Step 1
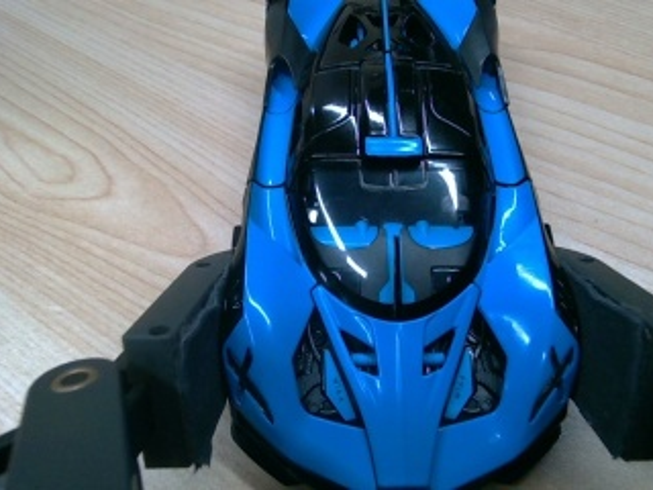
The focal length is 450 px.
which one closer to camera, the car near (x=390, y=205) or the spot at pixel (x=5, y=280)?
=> The car near (x=390, y=205)
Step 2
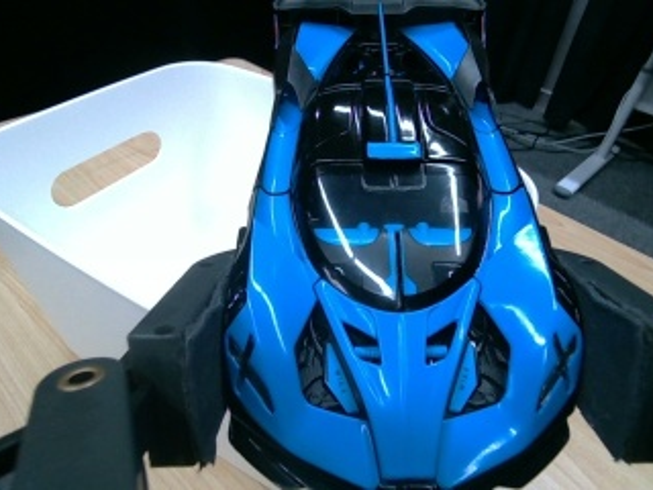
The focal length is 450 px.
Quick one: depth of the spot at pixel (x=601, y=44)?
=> 68.5 inches
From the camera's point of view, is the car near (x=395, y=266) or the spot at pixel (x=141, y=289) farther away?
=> The spot at pixel (x=141, y=289)
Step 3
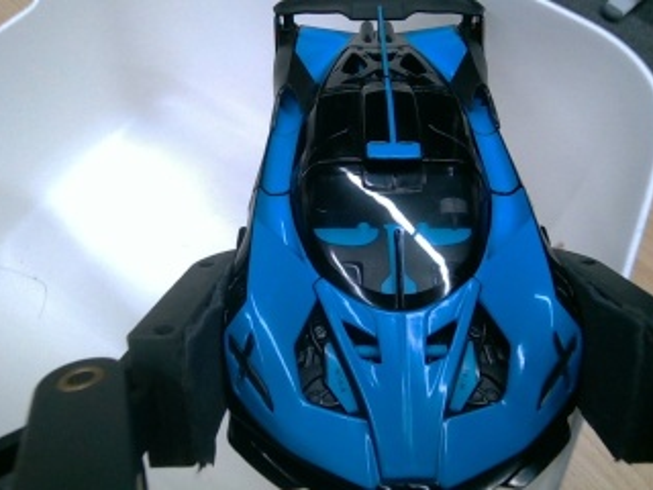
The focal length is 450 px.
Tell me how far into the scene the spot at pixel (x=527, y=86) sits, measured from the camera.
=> 6.7 inches
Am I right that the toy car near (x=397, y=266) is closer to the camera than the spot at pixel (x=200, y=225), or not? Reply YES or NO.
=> YES
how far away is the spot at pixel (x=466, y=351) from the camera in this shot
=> 2.7 inches
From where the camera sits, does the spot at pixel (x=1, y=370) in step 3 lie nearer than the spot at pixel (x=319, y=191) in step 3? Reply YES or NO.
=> NO
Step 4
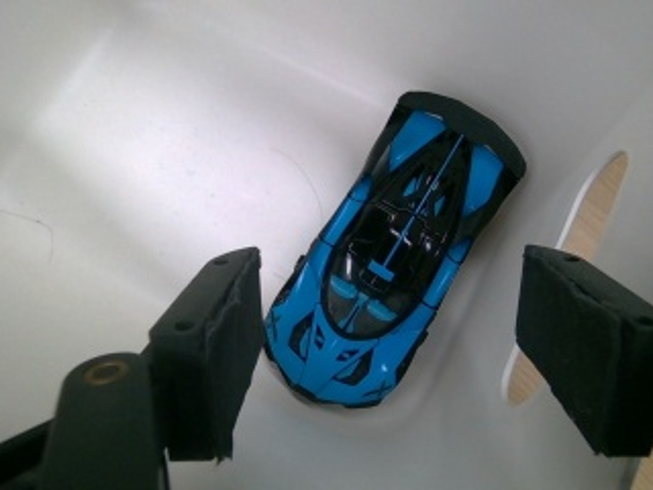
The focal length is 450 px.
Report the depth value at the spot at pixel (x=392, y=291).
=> 7.7 inches
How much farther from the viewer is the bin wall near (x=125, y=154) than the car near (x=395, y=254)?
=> 1.7 inches
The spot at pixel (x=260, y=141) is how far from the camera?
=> 9.4 inches
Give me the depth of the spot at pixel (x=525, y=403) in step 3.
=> 2.5 inches
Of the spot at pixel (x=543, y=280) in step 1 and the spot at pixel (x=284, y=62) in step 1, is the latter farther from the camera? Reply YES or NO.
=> YES
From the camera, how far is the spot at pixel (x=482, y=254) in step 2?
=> 2.9 inches
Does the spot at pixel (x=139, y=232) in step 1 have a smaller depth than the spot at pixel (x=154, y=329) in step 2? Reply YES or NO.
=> NO
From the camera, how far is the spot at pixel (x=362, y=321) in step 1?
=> 2.7 inches
